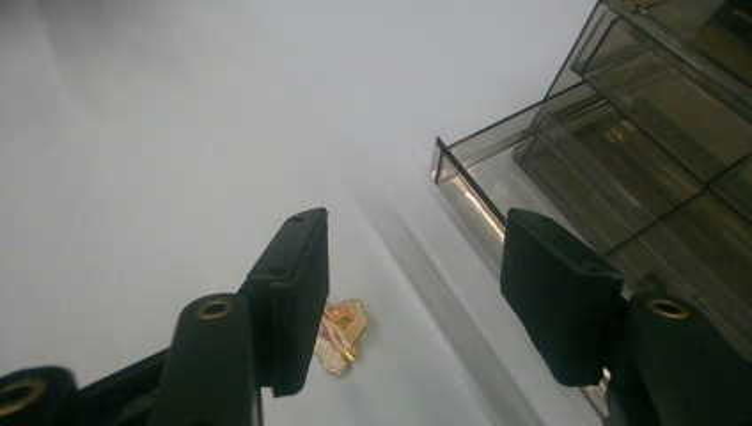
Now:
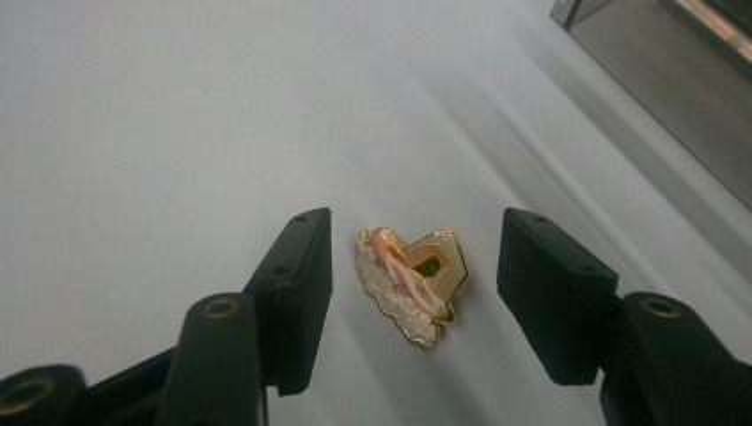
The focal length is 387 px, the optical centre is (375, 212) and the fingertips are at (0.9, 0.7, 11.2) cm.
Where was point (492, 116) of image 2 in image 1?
[399, 228]
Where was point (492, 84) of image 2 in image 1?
[402, 207]
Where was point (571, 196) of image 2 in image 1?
[444, 284]
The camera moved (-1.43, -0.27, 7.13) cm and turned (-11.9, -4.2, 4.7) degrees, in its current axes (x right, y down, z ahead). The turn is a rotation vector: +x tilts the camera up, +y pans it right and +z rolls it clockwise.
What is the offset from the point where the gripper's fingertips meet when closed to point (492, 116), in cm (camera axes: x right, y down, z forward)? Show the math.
In image 1: (399, 228)
Lens distortion: small
Corrected for the turn = (399, 228) rotated by (11.9, 4.2, -4.7) degrees = (426, 144)
Disparity in x = 426 - 492 = -66 px
Pixels from centre = 426 - 375 = 51 px
Depth = (focal length · move right - pixels from centre · move ahead) / disparity = (387 · (-1.43) - 51 · 7.13) / (-66) = (-553.41 - 363.63) / (-66) = -917.04 / (-66) = 13.9 cm
Right of the camera = (x - centre x) · depth / focal length = (492 - 375) · 13.9 / 387 = 4.2 cm
Down from the camera = (y - centre y) · depth / focal length = (116 - 212) · 13.9 / 387 = -3.4 cm
From the fingertips = (right, down, depth) - fingertips = (4.2, -3.4, 13.9) - (0.9, 0.7, 11.2) = (3.3, -4.1, 2.7) cm
Between the fingers? no
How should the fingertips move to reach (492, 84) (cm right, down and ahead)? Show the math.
In image 1: (402, 207)
Lens distortion: small
Corrected for the turn = (402, 207) rotated by (11.9, 4.2, -4.7) degrees = (428, 121)
Disparity in x = 428 - 492 = -64 px
Pixels from centre = 428 - 375 = 53 px
Depth = (focal length · move right - pixels from centre · move ahead) / disparity = (387 · (-1.43) - 53 · 7.13) / (-64) = (-553.41 - 377.89) / (-64) = -931.3 / (-64) = 14.6 cm
Right of the camera = (x - centre x) · depth / focal length = (492 - 375) · 14.6 / 387 = 4.4 cm
Down from the camera = (y - centre y) · depth / focal length = (84 - 212) · 14.6 / 387 = -4.8 cm
From the fingertips = (right, down, depth) - fingertips = (4.4, -4.8, 14.6) - (0.9, 0.7, 11.2) = (3.5, -5.5, 3.4) cm
Between the fingers? no
